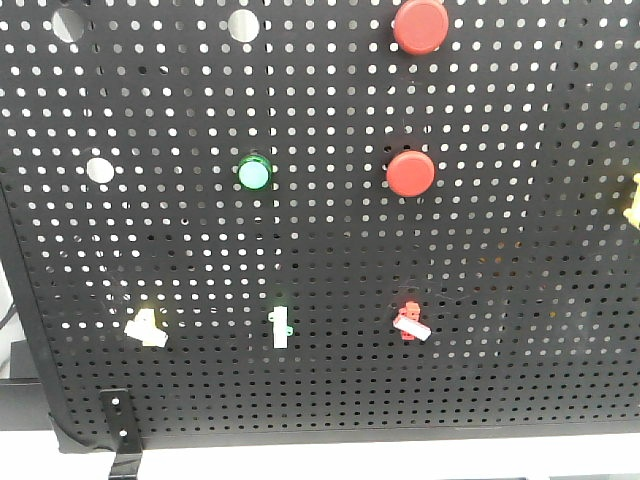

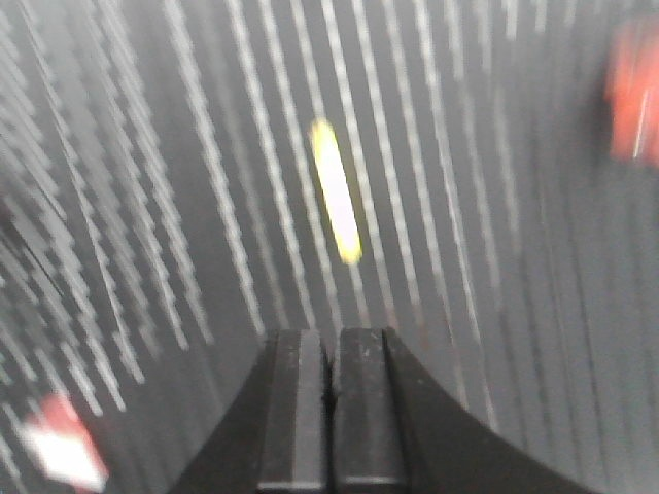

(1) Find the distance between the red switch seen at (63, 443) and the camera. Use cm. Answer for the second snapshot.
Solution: About 33.0 centimetres.
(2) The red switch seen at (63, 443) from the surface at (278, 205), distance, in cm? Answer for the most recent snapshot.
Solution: About 21.2 centimetres.
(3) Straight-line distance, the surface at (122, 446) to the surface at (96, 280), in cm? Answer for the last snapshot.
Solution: About 11.4 centimetres.
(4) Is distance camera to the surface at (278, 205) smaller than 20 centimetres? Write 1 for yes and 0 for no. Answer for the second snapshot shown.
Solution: 0
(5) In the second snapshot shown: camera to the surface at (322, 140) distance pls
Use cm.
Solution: About 28.6 centimetres.
